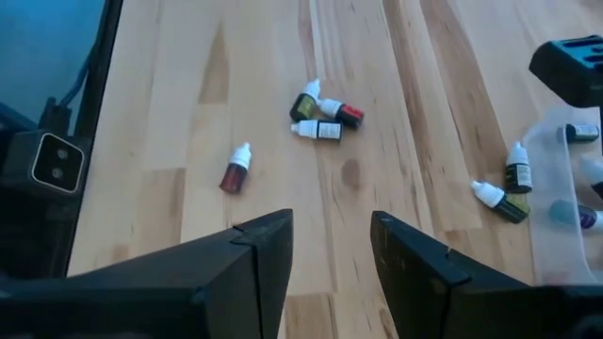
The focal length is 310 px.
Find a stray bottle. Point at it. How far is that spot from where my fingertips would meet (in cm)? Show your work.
Where the fingertips would meet: at (338, 223), depth ≈ 10.9 cm
Stray bottle: at (236, 174), depth ≈ 26.7 cm
Ahead = object depth − fingertip depth = 26.7 − 10.9 = 15.8 cm
Right of the fingertips ≈ -7.3 cm
Down from the fingertips ≈ -1.6 cm
Total distance = √(ahead² + right² + down²) = √(15.8² + (-7.3)² + (-1.6)²) = 17.5 cm
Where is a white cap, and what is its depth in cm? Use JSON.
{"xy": [488, 193], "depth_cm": 25.9}
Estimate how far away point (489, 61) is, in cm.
32.8
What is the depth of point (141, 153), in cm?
29.2
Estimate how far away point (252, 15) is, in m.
0.355
